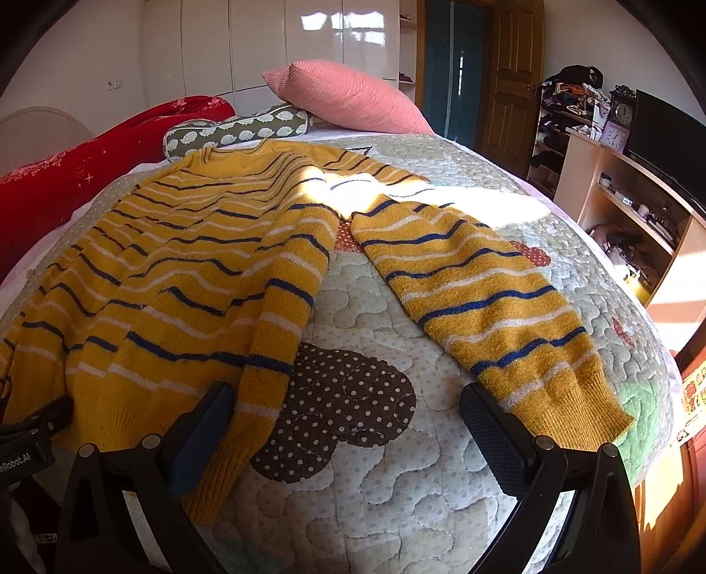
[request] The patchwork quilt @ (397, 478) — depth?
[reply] 9.3 cm
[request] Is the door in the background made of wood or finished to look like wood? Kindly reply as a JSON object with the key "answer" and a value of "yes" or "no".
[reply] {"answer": "yes"}
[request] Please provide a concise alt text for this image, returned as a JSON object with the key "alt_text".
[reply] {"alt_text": "A mustard-yellow striped sweater spread out on a quilted bed, with black gripper jaws in the foreground."}
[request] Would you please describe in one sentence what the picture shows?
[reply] The picture shows a yellow sweater with navy and pale stripes laid out on a bed with a quilted cover, with black gripper jaws in front of it and pillows, cabinets and a cluttered shelf in the sunlit bedroom behind.
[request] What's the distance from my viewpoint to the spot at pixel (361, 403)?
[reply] 11.4 cm
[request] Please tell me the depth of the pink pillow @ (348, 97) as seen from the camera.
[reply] 48.1 cm
